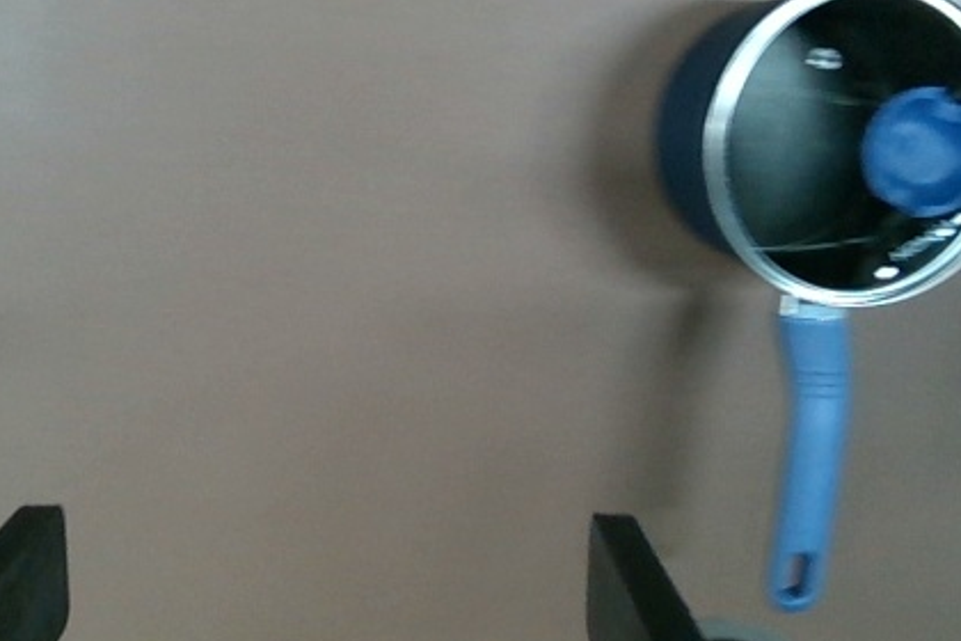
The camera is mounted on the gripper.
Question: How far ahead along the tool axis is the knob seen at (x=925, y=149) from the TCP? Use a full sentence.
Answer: Along the gripper's pointing direction, the knob seen at (x=925, y=149) lies ahead of the fingertips by 260 mm.

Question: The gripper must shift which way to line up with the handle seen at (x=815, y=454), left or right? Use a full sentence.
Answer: To grasp the handle seen at (x=815, y=454), the jaws have to slide right.

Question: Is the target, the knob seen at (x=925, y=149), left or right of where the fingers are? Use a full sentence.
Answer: To grasp the knob seen at (x=925, y=149), the jaws have to slide right.

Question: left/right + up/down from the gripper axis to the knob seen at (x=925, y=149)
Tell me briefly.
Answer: Shift 266 mm to the right and 76 mm up.

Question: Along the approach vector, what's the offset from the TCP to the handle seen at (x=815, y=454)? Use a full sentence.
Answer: Measured along the approach axis, the fingertips are short of the handle seen at (x=815, y=454) by 306 mm.

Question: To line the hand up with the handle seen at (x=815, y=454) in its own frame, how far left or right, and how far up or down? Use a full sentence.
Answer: The gripper should go 243 mm to the right and 88 mm down.

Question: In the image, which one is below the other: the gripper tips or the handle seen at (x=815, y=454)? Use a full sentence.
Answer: In the image, the gripper tips are below the handle seen at (x=815, y=454).

